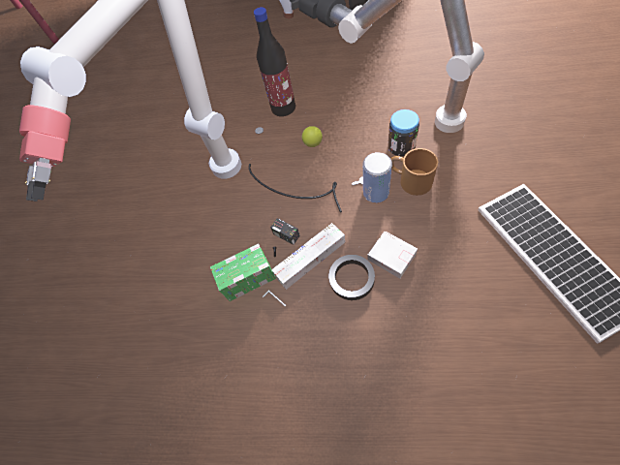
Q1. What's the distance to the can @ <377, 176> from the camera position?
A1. 87.5 cm

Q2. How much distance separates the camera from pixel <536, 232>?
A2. 86.7 cm

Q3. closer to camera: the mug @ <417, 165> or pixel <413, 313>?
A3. pixel <413, 313>

